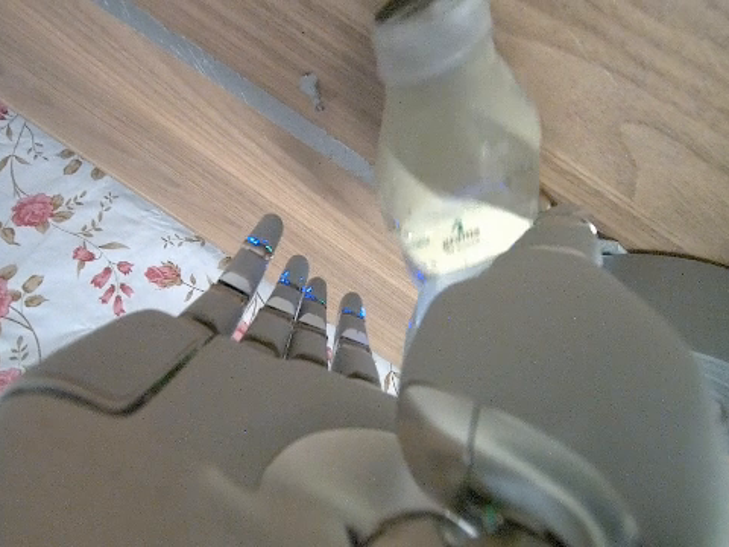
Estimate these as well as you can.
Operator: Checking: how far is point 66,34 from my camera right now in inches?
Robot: It's about 9.7 in away.
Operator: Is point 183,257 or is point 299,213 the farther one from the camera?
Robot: The more distant is point 183,257.
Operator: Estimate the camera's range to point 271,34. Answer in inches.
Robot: Depth: 7.5 in.
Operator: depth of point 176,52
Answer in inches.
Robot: Estimated at 8.8 in.
